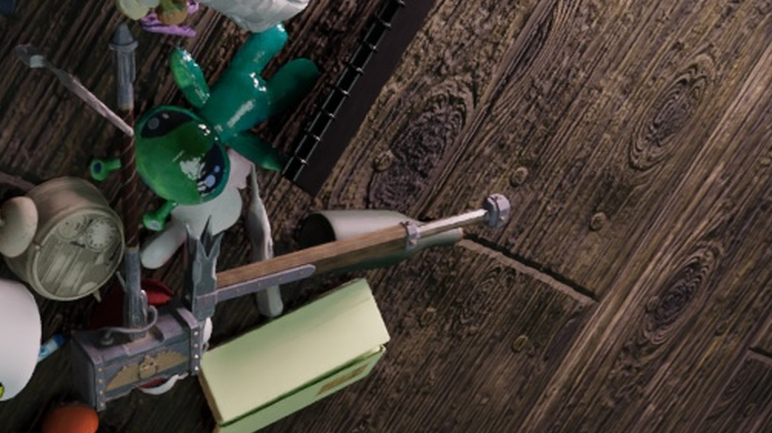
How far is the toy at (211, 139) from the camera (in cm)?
111.4
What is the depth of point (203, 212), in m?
1.15
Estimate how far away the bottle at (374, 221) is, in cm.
128.6
